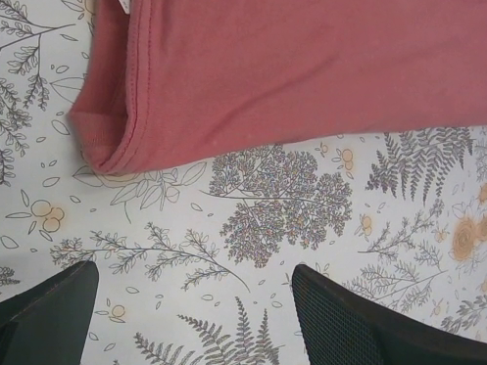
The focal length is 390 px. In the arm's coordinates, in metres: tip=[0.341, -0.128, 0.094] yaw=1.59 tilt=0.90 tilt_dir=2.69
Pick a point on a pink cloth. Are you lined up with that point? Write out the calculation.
Pink cloth: at (213, 69)
Spot straight below the gripper: (124, 244)
Error right in the image ≈ 0.046 m
Error up in the image ≈ 0.097 m
Image right, in the arm's axes = (cos(yaw), sin(yaw)) = (cos(1.59), sin(1.59)) = (-0.019, 1.000)
Image up, in the arm's axes = (-sin(yaw), cos(yaw)) = (-1.000, -0.019)
Move = error right × image right + error up × image up = 0.046 × (-0.019, 1.000) + 0.097 × (-1.000, -0.019) = (-0.098, 0.044) m
Goal = tip + move = (0.341, -0.128) + (-0.098, 0.044) = (0.243, -0.084) m
Length of the move = √((-0.098)² + 0.044²) = 0.107 m
Lined up (within 0.02 m)? 0.107 ≥ 0.02, so no
